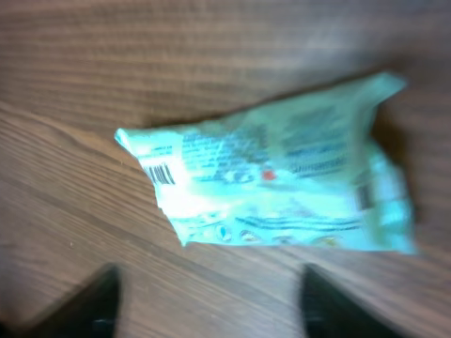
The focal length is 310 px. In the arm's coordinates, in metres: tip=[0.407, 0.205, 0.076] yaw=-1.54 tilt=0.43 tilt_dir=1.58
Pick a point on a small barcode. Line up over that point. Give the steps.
Small barcode: pixel (158, 172)
Going straight down, the gripper lands at: (256, 202)
Offset right in the picture: about -0.051 m
Offset up in the picture: about 0.007 m
Picture right, in the arm's axes = (cos(yaw), sin(yaw)) = (cos(-1.54), sin(-1.54)) = (0.031, -1.000)
Picture up, in the arm's axes = (-sin(yaw), cos(yaw)) = (1.000, 0.031)
Move = offset right * picture right + offset up * picture up = -0.051 * (0.031, -1.000) + 0.007 * (1.000, 0.031) = (0.005, 0.051) m
New position = tip + move = (0.407, 0.205) + (0.005, 0.051) = (0.412, 0.256) m
Length of the move = sqrt(0.005^2 + 0.051^2) = 0.051 m
Lined up before the move (within 0.02 m)? 0.051 >= 0.02, so no
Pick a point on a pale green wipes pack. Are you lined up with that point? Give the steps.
Pale green wipes pack: pixel (274, 175)
Going straight down, the gripper lands at: (256, 202)
Offset right in the picture: about 0.008 m
Offset up in the picture: about 0.017 m
Picture right, in the arm's axes = (cos(yaw), sin(yaw)) = (cos(-1.54), sin(-1.54)) = (0.031, -1.000)
Picture up, in the arm's axes = (-sin(yaw), cos(yaw)) = (1.000, 0.031)
Move = offset right * picture right + offset up * picture up = 0.008 * (0.031, -1.000) + 0.017 * (1.000, 0.031) = (0.017, -0.007) m
New position = tip + move = (0.407, 0.205) + (0.017, -0.007) = (0.424, 0.198) m
Length of the move = sqrt(0.017^2 + (-0.007)^2) = 0.018 m
Lined up (within 0.02 m)? 0.018 < 0.02, so yes
